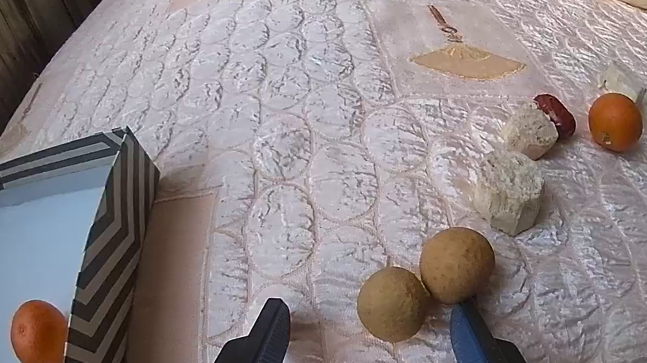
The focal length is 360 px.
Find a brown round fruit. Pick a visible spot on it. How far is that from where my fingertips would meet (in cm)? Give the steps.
Where the fingertips would meet: at (367, 317), depth ≈ 13.1 cm
Brown round fruit: at (456, 261), depth ≈ 11.5 cm
Forward = object depth − fingertip depth = 11.5 − 13.1 = -1.6 cm
Right of the fingertips ≈ 2.9 cm
Down from the fingertips ≈ -2.2 cm
Total distance = √(forward² + right² + down²) = √((-1.6)² + 2.9² + (-2.2)²) = 4.0 cm
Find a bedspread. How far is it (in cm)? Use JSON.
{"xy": [302, 102], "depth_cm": 18.7}
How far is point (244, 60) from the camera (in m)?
0.212
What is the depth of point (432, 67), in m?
0.203
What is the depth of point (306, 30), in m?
0.229
